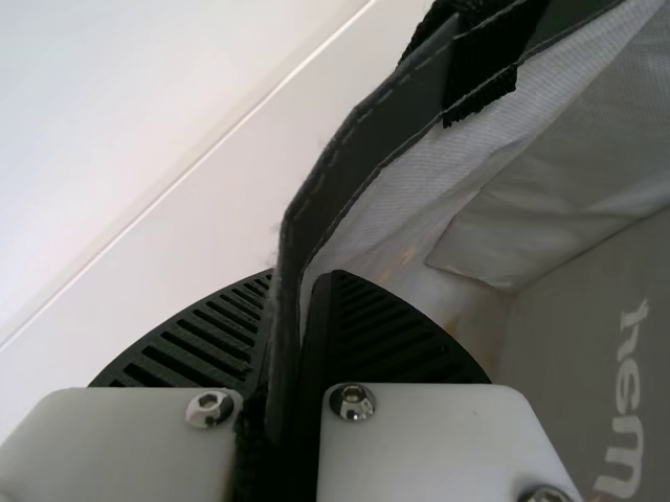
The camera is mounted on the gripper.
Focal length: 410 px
[request] Can you tell if the surface at 5,284 is closer to the camera than the surface at 83,28? Answer yes or no.
[reply] No
[request] Which is closer: the surface at 173,149, the surface at 232,271?
[reply] The surface at 173,149
[request] I'd like the distance from the camera to the surface at 28,321. Give it in cm.
[reply] 33.5 cm
[request] What distance separates the surface at 183,188 from the camera in cm?
[reply] 31.7 cm
[request] Compute the depth of the surface at 188,181 in camera coordinates. Give it in cm.
[reply] 31.4 cm
